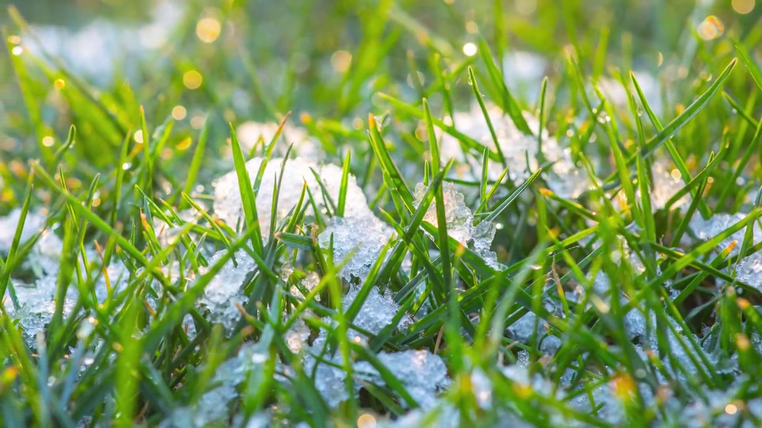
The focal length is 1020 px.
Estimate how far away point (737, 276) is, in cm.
27.6
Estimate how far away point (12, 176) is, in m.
0.37
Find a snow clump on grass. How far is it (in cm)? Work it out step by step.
Location: (515, 151)
Edges: (452, 120), (588, 179)
Apparent span = √((588 − 452)² + (179 − 120)²) = 148 px
True span ≈ 4.8 cm
Depth = focal length × true span / apparent span = 1020 × 4.8 / 148 = 33.1 cm
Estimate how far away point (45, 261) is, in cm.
31.4
